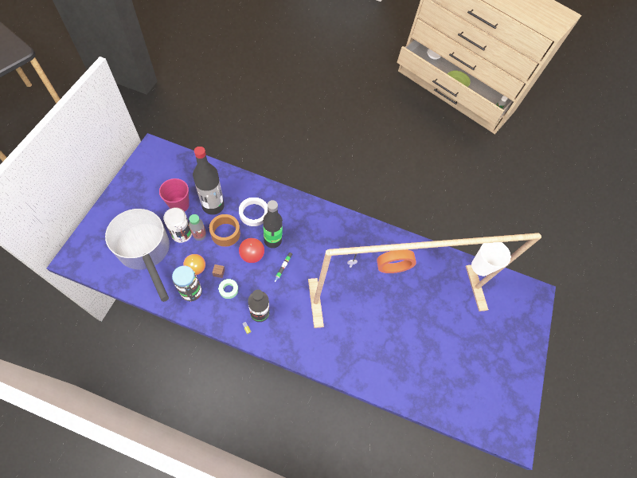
Operator: Do you think the bottle seen at (x=207, y=184) or the spot at pixel (x=355, y=453) is closer to the camera?
Robot: Closer: the bottle seen at (x=207, y=184)
Operator: Do you think the spot at pixel (x=280, y=468) or the cup seen at (x=175, y=193) is closer to the camera?
Robot: Closer: the cup seen at (x=175, y=193)
Operator: Do you think the spot at pixel (x=176, y=232) or the spot at pixel (x=211, y=343) is closer to the camera?
Robot: Closer: the spot at pixel (x=176, y=232)
Operator: Do you think the spot at pixel (x=121, y=58) or the spot at pixel (x=76, y=127) is closer to the camera?
Robot: Closer: the spot at pixel (x=76, y=127)
